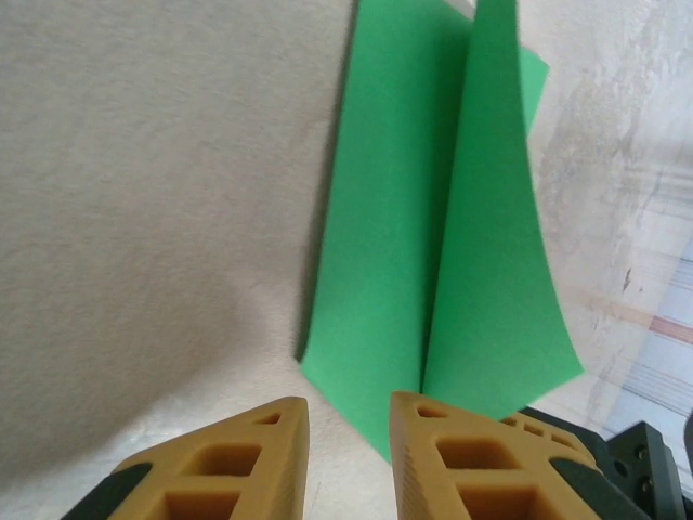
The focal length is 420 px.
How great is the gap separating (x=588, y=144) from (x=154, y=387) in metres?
0.232

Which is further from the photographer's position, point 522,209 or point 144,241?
point 522,209

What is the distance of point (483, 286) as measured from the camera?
129mm

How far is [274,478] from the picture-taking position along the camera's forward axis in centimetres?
6.1

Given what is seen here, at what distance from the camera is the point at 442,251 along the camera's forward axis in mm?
135

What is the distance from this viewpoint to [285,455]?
0.066m

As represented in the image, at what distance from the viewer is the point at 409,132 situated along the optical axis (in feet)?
0.382

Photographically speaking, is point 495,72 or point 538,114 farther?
point 538,114

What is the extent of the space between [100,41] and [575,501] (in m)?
0.093

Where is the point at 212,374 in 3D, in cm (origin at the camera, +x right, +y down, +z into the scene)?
(-3.0, 2.7, 9.8)

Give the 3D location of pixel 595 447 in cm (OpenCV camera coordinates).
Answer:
(10.3, 7.7, 16.9)

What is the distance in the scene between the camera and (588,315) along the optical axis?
1.124ft

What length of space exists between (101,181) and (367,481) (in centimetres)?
15.0

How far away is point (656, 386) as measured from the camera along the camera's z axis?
25.50 inches

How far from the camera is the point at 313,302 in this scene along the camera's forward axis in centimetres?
11.4

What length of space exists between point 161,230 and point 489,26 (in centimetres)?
9.3

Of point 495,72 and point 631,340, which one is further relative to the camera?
point 631,340

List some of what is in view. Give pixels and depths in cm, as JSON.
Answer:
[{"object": "green paper", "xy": [433, 216], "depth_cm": 13.5}]
